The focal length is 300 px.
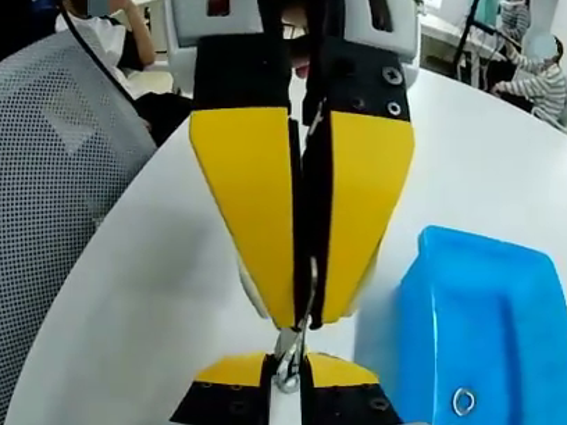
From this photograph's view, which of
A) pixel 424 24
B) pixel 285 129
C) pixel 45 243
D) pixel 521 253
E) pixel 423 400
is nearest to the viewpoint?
pixel 285 129

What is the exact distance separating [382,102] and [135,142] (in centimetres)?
26.8

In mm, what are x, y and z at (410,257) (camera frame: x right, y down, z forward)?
(97, 34, 209)

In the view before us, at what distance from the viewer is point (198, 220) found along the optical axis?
0.219 meters

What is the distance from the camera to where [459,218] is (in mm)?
242

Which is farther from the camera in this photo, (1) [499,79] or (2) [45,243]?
(1) [499,79]

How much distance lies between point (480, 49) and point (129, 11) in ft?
6.679

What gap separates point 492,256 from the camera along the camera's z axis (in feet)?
0.524

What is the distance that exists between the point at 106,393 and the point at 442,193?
1.062ft

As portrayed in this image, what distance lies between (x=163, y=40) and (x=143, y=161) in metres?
3.254

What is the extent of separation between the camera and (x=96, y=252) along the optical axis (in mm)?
189

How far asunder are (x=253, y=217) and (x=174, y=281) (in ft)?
0.485

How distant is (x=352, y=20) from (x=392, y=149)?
0.039 metres

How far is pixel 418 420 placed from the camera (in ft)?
0.329

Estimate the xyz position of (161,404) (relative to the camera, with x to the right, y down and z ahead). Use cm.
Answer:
(-6.8, 10.5, 12.5)

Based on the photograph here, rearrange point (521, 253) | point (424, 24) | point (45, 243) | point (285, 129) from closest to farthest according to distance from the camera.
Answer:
point (285, 129) < point (521, 253) < point (45, 243) < point (424, 24)

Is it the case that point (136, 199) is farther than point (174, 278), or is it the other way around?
point (136, 199)

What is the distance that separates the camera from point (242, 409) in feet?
0.214

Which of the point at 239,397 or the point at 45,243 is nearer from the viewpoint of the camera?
the point at 239,397

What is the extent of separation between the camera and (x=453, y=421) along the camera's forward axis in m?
0.120

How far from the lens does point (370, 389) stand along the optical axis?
7.5 cm

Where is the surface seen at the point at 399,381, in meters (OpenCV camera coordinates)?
(0.067, 0.098, 0.140)

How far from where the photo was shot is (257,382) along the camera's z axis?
8.0cm
